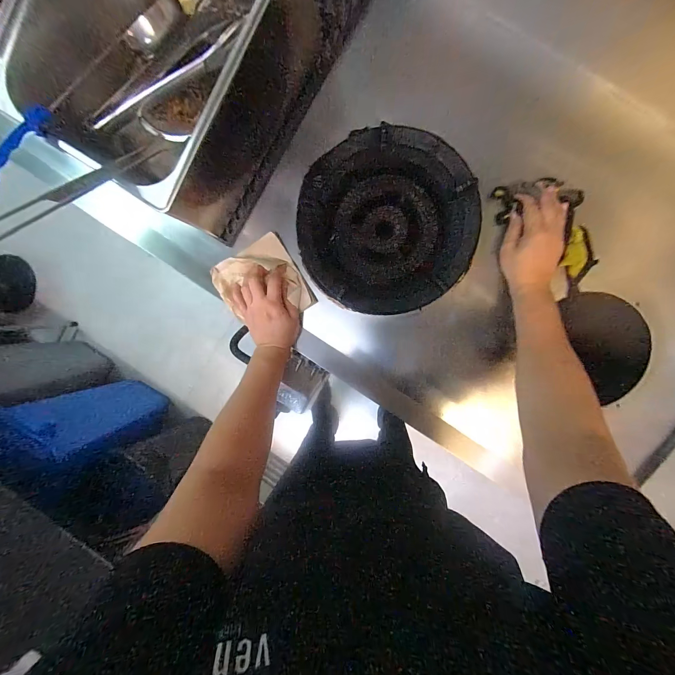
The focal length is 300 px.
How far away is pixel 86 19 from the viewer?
39.8cm

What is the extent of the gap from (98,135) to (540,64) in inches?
27.68

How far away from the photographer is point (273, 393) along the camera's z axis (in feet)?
1.435

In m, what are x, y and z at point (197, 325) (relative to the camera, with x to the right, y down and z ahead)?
(-0.720, -0.064, 1.556)

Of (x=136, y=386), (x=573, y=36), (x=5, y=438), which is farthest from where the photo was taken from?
(x=136, y=386)

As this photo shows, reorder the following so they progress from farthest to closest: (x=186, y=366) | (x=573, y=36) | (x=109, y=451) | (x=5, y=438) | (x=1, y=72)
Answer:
(x=186, y=366)
(x=109, y=451)
(x=5, y=438)
(x=573, y=36)
(x=1, y=72)

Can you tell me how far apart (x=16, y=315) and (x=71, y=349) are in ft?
0.895

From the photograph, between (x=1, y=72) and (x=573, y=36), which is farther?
(x=573, y=36)

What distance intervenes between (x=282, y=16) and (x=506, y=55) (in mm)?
400

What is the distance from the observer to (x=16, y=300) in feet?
4.769

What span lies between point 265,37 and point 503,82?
16.94 inches

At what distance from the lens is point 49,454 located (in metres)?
0.897

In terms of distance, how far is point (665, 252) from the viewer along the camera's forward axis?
862mm

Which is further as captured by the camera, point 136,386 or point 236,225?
point 136,386

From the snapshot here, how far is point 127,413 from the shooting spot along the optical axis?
1151mm

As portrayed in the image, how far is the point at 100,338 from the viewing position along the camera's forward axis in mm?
1456

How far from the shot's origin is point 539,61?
1.642ft

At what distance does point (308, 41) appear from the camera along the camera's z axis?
0.432 metres

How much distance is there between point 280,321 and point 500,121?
22.09 inches

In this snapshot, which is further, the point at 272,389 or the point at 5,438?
the point at 5,438

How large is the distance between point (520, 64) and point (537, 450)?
0.634 meters

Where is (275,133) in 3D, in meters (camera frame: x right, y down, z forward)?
(-0.097, -0.318, 0.469)

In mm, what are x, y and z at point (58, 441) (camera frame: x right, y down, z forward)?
(-862, 321, 932)
